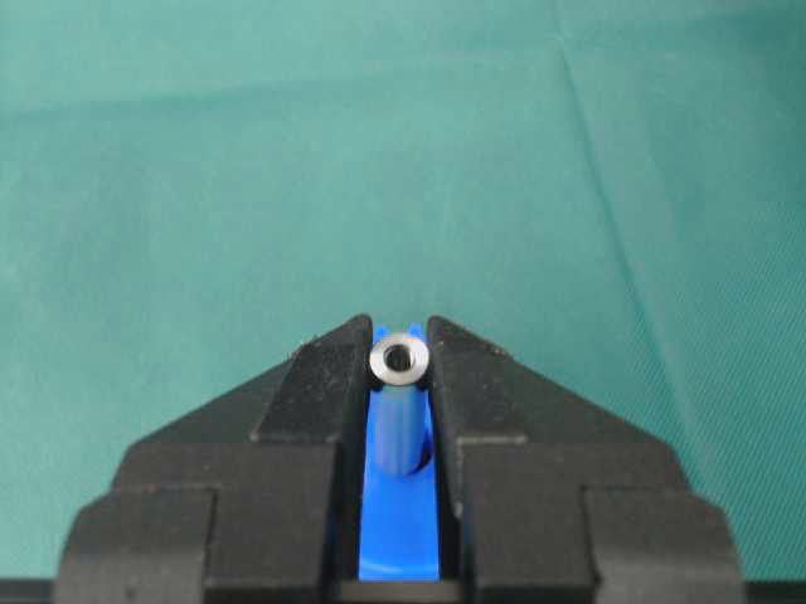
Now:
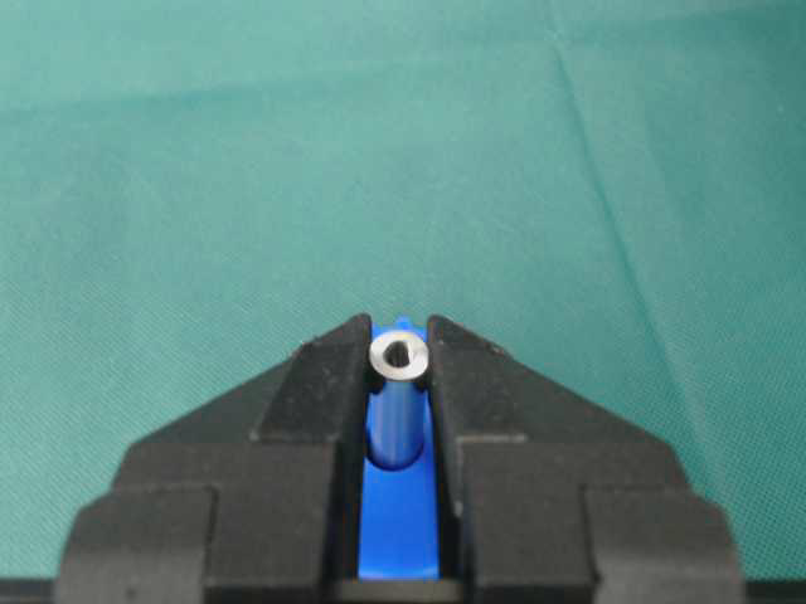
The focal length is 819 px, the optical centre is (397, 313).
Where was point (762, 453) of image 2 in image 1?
[749, 449]
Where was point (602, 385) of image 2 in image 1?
[600, 384]
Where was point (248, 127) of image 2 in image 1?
[264, 129]
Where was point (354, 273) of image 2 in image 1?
[367, 275]
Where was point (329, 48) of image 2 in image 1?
[341, 49]
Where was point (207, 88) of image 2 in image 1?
[224, 90]
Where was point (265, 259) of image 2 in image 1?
[282, 261]
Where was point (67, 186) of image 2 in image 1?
[92, 188]
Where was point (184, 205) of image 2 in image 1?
[204, 207]
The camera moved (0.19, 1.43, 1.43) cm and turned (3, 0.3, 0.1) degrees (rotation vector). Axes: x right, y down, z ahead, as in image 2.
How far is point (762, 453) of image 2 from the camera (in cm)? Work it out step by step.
In image 1: (749, 449)
Lens distortion: small
Without the rotation = (749, 449) rotated by (-3, -0.3, -0.1) degrees = (748, 493)
Shift in y = 493 - 453 = 40 px
Pixels from centre = 493 - 313 = 180 px
Depth = (focal length · move down - pixels from centre · move ahead) / shift = (819 · 1.43 - 180 · 1.43) / 40 = (1171.17 - 257.4) / 40 = 913.77 / 40 = 22.8 cm
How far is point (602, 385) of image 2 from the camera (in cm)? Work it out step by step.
In image 1: (600, 384)
Lens distortion: small
Without the rotation = (600, 384) rotated by (-3, -0.3, -0.1) degrees = (597, 427)
Shift in y = 427 - 385 = 42 px
Pixels from centre = 427 - 313 = 114 px
Depth = (focal length · move down - pixels from centre · move ahead) / shift = (819 · 1.43 - 114 · 1.43) / 42 = (1171.17 - 163.02) / 42 = 1008.15 / 42 = 24.0 cm
